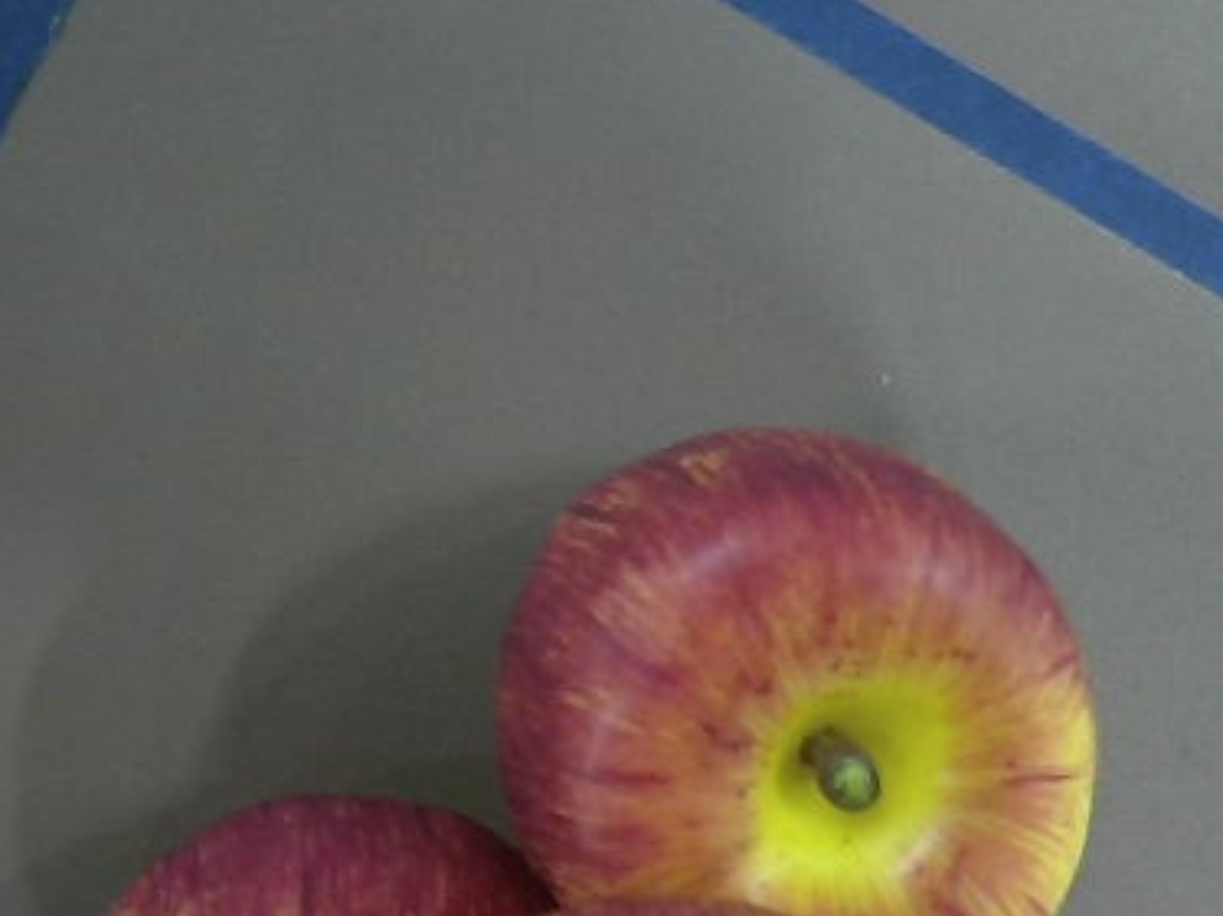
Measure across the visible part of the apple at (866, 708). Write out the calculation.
Real size ≈ 6.6 cm
Endpoints: (511, 622), (1093, 764)
Size in the image = √((1093 − 511)² + (764 − 622)²) = 599 px
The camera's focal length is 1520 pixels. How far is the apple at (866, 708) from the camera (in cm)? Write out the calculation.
Depth = focal length × real size ÷ size in the image = 1520 × 6.6 ÷ 599 = 16.7 cm
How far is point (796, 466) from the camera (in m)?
0.168
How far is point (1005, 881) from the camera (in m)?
0.165
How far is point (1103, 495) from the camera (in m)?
0.224
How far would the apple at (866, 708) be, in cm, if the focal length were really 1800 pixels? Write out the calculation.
Depth = focal length × real size ÷ size in the image = 1800 × 6.6 ÷ 599 = 19.8 cm
